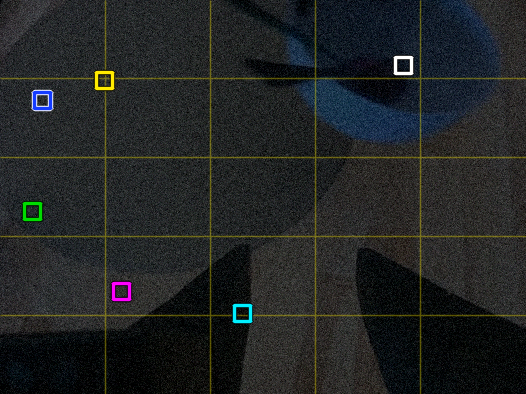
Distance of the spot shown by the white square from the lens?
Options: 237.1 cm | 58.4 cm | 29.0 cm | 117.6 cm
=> 29.0 cm
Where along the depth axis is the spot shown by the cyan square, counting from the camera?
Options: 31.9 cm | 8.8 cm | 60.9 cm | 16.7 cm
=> 8.8 cm
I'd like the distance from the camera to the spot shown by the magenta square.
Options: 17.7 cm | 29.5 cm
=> 29.5 cm
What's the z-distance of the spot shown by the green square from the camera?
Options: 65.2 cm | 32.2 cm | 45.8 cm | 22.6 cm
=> 32.2 cm
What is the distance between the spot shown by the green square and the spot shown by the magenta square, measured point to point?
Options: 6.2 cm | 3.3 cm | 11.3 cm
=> 11.3 cm
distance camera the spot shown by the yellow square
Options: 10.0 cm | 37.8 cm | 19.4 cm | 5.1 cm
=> 37.8 cm
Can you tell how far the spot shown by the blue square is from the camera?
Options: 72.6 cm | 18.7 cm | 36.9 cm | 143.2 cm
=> 36.9 cm
